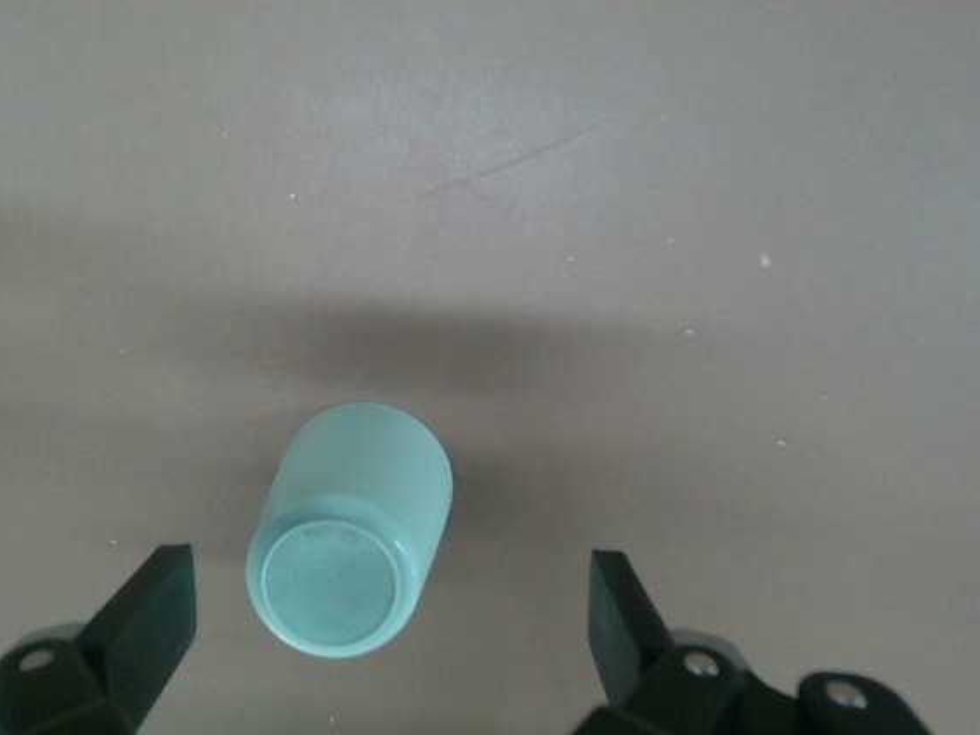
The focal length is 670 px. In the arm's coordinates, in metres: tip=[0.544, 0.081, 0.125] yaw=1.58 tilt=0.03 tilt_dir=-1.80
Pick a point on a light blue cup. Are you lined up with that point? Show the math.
Light blue cup: pixel (347, 534)
Spot straight below the gripper: (419, 445)
Error right in the image: about -0.019 m
Error up in the image: about -0.012 m
Image right, in the arm's axes = (cos(yaw), sin(yaw)) = (cos(1.58), sin(1.58)) = (-0.009, 1.000)
Image up, in the arm's axes = (-sin(yaw), cos(yaw)) = (-1.000, -0.009)
Move = error right * image right + error up * image up = -0.019 * (-0.009, 1.000) + (-0.012) * (-1.000, -0.009) = (0.012, -0.019) m
Goal = tip + move = (0.544, 0.081) + (0.012, -0.019) = (0.556, 0.062) m
Length of the move = sqrt(0.012^2 + (-0.019)^2) = 0.022 m
Lined up (within 0.02 m)? 0.022 >= 0.02, so no
